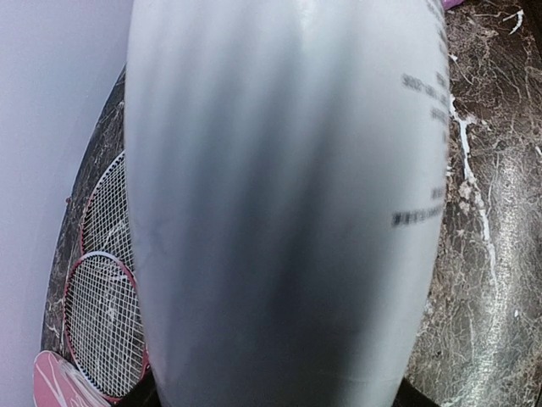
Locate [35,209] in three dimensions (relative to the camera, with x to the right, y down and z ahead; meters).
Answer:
(-0.441, 0.010, 0.442)

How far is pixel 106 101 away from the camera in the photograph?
0.545 meters

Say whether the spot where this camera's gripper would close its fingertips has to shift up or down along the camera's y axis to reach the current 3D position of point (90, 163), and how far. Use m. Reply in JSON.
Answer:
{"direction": "up", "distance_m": 0.131}

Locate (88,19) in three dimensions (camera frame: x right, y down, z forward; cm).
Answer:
(-37.8, -39.8, 45.9)

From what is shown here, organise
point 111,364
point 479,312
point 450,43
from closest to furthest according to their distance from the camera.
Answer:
point 479,312 → point 450,43 → point 111,364

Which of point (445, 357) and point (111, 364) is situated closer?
point (445, 357)

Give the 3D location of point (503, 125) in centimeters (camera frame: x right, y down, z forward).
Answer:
(20.5, -6.8, 18.2)

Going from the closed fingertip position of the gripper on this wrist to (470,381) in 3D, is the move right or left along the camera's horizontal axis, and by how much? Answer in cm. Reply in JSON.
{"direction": "right", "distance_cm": 14.8}

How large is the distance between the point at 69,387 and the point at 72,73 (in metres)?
0.577

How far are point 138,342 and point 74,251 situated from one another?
0.225 metres

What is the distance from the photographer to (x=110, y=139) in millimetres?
455

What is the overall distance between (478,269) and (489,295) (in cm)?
2.2

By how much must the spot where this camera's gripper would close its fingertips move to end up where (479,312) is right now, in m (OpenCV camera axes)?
(0.154, 0.024, 0.067)

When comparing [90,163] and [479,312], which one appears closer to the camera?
[479,312]

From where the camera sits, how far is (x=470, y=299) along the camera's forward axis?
6.54 inches

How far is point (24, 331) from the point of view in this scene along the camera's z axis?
0.414m

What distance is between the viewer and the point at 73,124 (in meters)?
0.489

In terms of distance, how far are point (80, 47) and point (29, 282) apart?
1.616 ft

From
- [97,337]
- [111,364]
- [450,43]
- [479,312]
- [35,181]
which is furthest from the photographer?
[35,181]

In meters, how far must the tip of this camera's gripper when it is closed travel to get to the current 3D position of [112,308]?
0.324

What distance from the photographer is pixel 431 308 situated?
0.586ft

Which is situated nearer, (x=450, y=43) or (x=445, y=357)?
(x=445, y=357)

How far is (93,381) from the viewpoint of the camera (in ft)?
1.031

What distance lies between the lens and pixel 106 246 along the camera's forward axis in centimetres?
37.4

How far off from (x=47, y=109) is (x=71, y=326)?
1.320 ft

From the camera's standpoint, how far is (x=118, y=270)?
341 millimetres

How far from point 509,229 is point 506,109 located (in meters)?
0.107
